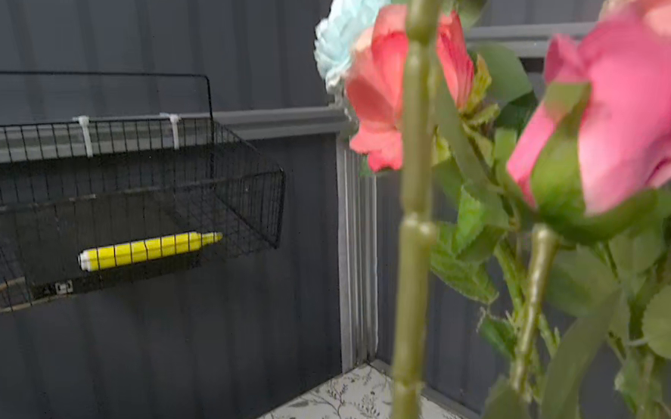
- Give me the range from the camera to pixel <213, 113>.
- 642 mm from the camera.
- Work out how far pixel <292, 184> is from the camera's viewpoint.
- Roughly 753 mm.
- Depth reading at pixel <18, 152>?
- Its depth is about 526 mm.
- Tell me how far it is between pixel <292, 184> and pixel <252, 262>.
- Close to 118 mm.
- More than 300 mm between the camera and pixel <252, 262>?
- yes
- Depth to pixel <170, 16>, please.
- The camera is 614 mm from pixel <170, 16>.
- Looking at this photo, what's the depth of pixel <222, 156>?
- About 660 mm.
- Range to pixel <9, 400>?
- Its depth is about 567 mm.
